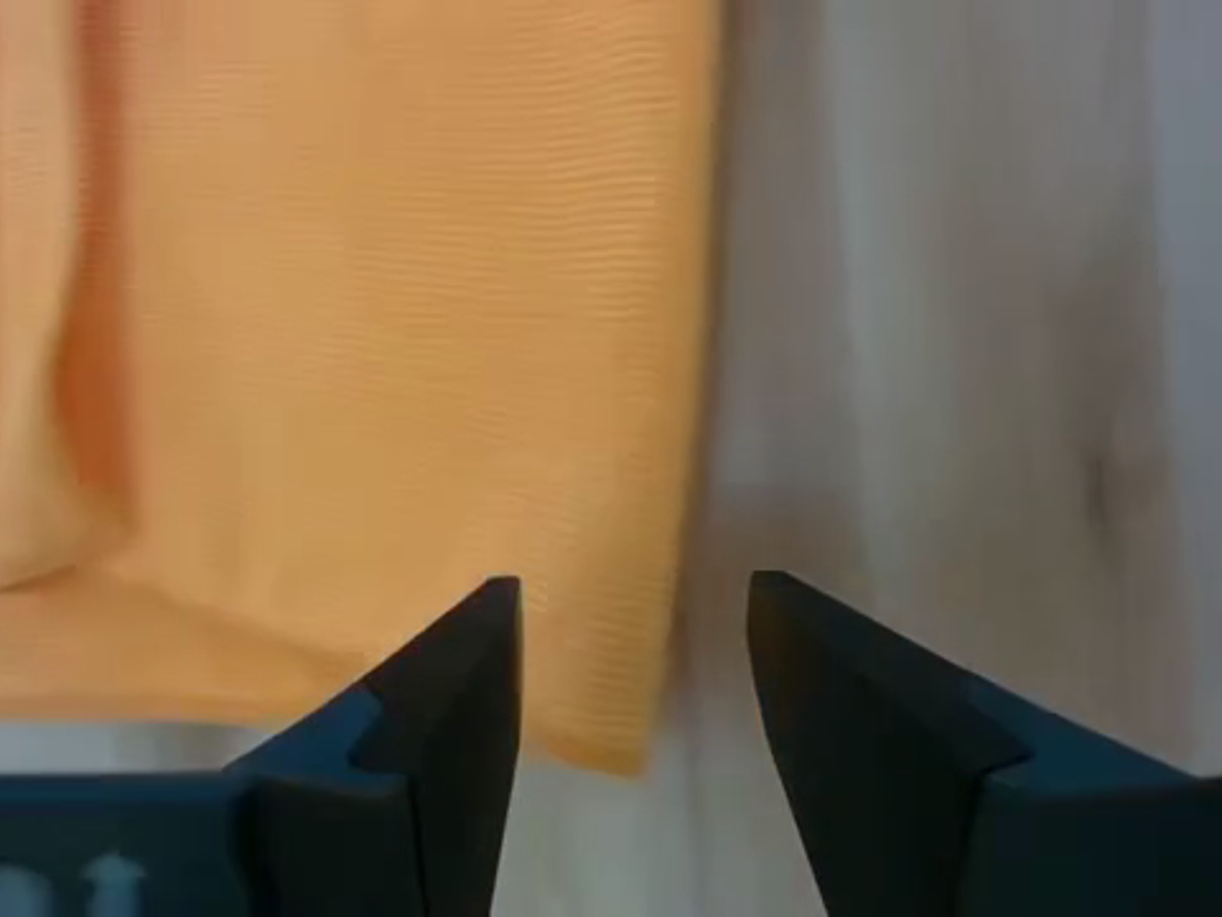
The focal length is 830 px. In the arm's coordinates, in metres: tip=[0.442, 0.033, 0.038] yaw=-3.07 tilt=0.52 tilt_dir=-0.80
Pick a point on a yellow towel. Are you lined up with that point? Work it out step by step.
Yellow towel: pixel (324, 230)
Going straight down, the gripper lands at: (684, 586)
Gap right in the image: about -0.071 m
Gap up in the image: about 0.069 m
Image right, in the arm's axes = (cos(yaw), sin(yaw)) = (cos(-3.07), sin(-3.07)) = (-0.997, -0.072)
Image up, in the arm's axes = (-sin(yaw), cos(yaw)) = (0.072, -0.997)
Move = gap right * image right + gap up * image up = -0.071 * (-0.997, -0.072) + 0.069 * (0.072, -0.997) = (0.076, -0.064) m
New position = tip + move = (0.442, 0.033) + (0.076, -0.064) = (0.518, -0.031) m
Distance to move = sqrt(0.076^2 + (-0.064)^2) = 0.099 m
Lined up (within 0.02 m)? 0.099 >= 0.02, so no
